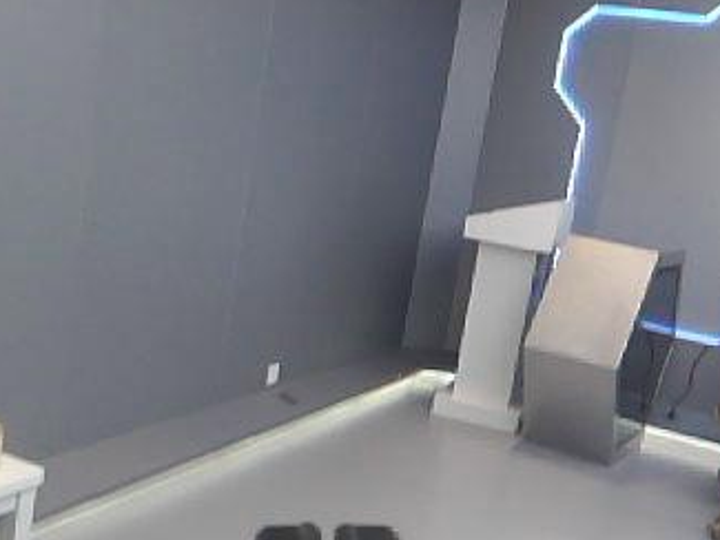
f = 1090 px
Question: Nearer to camera: the surface at column 244, row 432, or the surface at column 52, row 344?
Answer: the surface at column 52, row 344

Question: What's nearer the camera in this picture, the surface at column 304, row 56 or the surface at column 592, row 215?
Answer: the surface at column 304, row 56

Question: Tell me the distance from the viewpoint to the surface at column 382, row 454. No need to be exact. Don't use digits.
Answer: five hundred eleven centimetres

